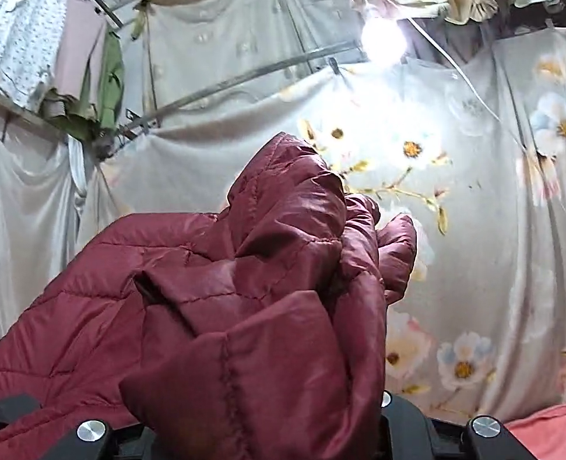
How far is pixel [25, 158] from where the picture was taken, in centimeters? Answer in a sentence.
Pixel [25, 158] has a depth from the camera of 102.1 cm.
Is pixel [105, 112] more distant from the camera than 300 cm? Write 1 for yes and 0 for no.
0
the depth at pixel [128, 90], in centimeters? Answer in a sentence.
The depth of pixel [128, 90] is 140.3 cm.
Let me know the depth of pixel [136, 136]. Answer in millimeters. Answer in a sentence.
The estimated depth of pixel [136, 136] from the camera is 1210 mm.
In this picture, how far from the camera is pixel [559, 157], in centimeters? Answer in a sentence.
The camera is separated from pixel [559, 157] by 77.9 cm.
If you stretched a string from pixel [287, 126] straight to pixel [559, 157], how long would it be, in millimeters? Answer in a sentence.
Measured in 3D, the distance from pixel [287, 126] to pixel [559, 157] is 795 mm.
